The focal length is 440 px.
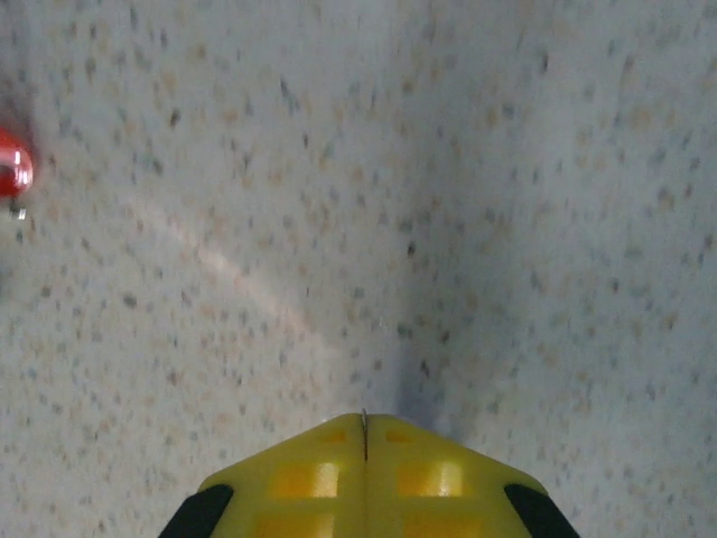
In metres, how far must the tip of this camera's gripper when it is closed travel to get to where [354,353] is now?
0.024

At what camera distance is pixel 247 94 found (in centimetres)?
9.2

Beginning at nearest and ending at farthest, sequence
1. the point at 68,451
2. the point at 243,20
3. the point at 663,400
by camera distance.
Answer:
the point at 243,20, the point at 663,400, the point at 68,451

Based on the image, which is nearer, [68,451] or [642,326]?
[642,326]

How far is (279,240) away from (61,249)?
0.057 m

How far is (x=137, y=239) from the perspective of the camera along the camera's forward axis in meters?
0.106

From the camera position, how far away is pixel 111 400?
125mm

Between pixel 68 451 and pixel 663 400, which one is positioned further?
pixel 68 451

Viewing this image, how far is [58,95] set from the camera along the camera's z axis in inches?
3.77

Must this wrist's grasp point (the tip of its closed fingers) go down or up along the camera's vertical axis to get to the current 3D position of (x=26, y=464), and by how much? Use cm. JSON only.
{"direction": "down", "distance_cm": 2.6}

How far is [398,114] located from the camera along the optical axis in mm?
91

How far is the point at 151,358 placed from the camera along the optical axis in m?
0.118

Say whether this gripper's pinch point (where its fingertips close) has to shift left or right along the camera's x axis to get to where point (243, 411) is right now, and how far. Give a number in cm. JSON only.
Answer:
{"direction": "left", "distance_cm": 3.4}

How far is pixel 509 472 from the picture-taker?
6.5cm

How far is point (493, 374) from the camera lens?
0.110 metres

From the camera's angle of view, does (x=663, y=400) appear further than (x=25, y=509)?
No

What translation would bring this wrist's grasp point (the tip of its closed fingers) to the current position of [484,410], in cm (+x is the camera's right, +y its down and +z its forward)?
(3.1, 0.1, 2.1)

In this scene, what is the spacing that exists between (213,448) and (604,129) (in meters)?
0.128

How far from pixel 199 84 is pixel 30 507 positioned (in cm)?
14.8

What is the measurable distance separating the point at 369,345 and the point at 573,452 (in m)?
0.062

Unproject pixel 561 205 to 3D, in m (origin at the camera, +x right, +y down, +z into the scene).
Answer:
(0.043, -0.015, 0.094)

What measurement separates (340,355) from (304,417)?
0.074 feet

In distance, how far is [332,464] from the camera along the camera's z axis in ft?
0.230

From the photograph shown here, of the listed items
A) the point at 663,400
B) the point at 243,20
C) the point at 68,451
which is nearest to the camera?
the point at 243,20

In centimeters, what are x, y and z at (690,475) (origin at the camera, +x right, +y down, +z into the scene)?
(8.8, 5.4, 11.5)

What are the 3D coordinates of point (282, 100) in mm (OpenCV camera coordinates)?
(-16, -36, 92)
